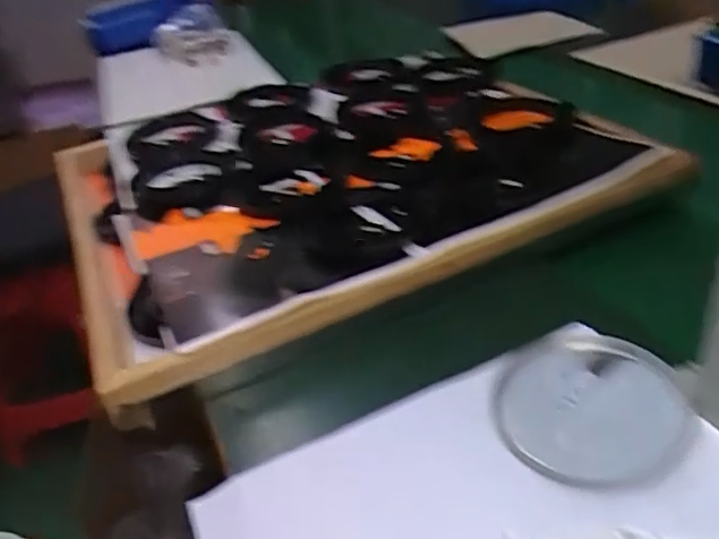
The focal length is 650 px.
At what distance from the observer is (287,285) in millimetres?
568

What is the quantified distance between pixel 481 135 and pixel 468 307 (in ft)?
0.870

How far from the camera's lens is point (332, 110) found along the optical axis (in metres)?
0.901

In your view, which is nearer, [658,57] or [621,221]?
[621,221]

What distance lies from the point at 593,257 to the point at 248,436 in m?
0.367

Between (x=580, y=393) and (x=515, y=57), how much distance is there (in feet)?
2.922

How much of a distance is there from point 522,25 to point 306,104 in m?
0.657

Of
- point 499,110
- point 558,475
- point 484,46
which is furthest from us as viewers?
point 484,46

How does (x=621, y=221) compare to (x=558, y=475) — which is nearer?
(x=558, y=475)

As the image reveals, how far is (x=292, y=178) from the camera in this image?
74.7cm

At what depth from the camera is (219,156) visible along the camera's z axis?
31.14 inches

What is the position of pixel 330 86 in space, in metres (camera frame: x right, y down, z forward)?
(-0.044, -0.279, 0.992)

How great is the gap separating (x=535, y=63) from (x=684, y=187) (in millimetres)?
558

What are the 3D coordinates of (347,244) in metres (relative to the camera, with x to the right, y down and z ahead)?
(-0.011, -0.024, 0.604)

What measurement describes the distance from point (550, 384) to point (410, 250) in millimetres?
176

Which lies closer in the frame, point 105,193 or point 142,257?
point 142,257

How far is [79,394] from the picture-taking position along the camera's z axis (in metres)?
1.518

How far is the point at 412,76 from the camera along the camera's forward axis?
94.6cm

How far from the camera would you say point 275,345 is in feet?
1.726

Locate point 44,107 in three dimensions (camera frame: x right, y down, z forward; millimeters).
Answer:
(-1139, -589, 2400)

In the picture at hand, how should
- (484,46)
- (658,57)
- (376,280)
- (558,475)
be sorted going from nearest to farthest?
(558,475) → (376,280) → (658,57) → (484,46)

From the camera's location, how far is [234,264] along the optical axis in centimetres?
61.3

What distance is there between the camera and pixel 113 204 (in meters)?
0.789
